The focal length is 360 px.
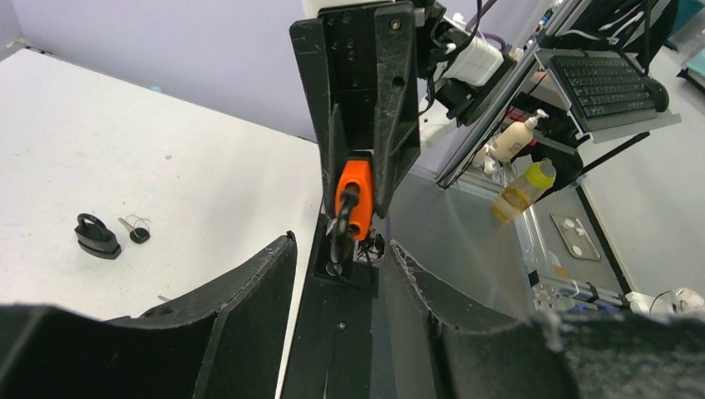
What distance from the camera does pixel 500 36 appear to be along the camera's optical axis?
2.424ft

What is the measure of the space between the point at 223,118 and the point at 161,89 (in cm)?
18.0

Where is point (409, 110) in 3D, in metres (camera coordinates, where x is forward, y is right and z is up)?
(0.241, 0.040, 0.063)

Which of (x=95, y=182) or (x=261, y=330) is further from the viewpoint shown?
(x=95, y=182)

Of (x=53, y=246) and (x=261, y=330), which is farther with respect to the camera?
(x=53, y=246)

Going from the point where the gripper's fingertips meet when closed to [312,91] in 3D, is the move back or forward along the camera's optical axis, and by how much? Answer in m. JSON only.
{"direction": "forward", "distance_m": 0.080}

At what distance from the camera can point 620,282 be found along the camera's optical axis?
7.277 feet

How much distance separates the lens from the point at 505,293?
78.3cm

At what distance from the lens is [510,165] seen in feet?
3.80

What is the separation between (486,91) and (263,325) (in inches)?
21.48

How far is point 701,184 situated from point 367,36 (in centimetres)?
257.9

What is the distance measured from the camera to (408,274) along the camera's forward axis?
10.0 centimetres

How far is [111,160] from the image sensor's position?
66.1 cm

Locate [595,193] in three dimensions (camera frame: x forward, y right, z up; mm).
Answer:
(2607, 1794, 78)

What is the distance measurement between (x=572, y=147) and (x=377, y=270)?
3.520 feet

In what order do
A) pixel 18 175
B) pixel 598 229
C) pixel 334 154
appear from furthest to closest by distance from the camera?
pixel 598 229 → pixel 18 175 → pixel 334 154

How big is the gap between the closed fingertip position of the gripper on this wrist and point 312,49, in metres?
0.14

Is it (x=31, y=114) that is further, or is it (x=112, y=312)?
(x=31, y=114)

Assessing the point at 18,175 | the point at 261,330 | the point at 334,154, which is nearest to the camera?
the point at 261,330

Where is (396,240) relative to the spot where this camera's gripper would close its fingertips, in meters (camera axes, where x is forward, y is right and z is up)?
(0.623, 0.103, -0.062)

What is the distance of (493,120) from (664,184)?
6.844 ft

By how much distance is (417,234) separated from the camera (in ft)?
2.64

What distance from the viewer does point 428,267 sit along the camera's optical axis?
0.76 metres

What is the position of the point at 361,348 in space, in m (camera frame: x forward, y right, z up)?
(0.596, 0.018, -0.240)

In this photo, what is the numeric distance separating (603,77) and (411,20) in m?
0.66

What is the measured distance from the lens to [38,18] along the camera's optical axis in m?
0.77

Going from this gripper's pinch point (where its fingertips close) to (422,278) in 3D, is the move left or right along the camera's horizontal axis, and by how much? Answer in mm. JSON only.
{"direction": "right", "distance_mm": 25}
